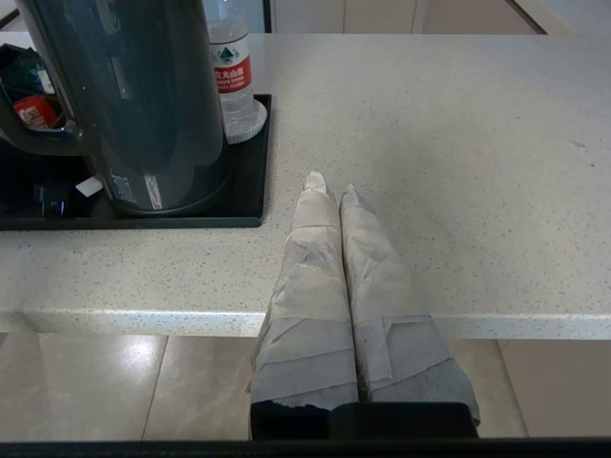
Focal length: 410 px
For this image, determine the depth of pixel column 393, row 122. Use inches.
Around 22 inches.
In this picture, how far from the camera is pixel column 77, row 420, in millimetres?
I'd say 1091 millimetres.
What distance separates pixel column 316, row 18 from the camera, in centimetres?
I'd estimate 189 centimetres.
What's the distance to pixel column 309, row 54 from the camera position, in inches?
Maybe 27 inches.
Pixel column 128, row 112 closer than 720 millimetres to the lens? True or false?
true
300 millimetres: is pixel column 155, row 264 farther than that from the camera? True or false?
true
